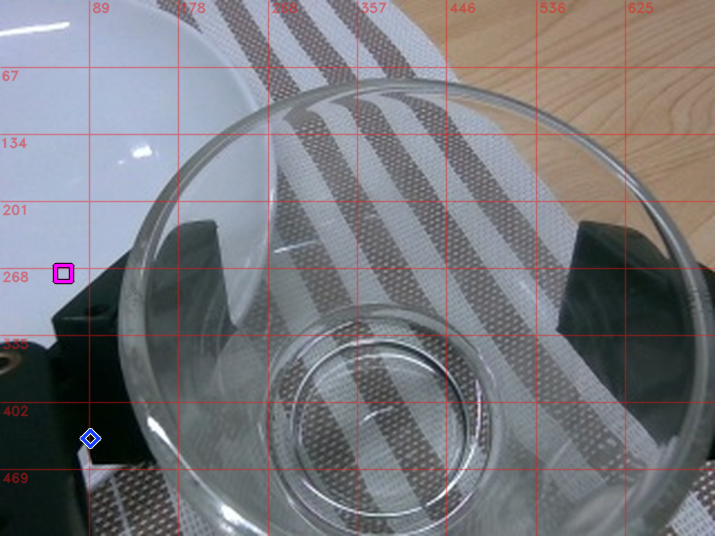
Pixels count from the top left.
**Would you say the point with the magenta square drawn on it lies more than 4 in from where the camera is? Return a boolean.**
true

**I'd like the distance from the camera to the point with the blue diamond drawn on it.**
About 3.1 in from the camera.

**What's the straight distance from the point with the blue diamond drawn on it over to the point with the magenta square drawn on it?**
My estimate is 3.7 in.

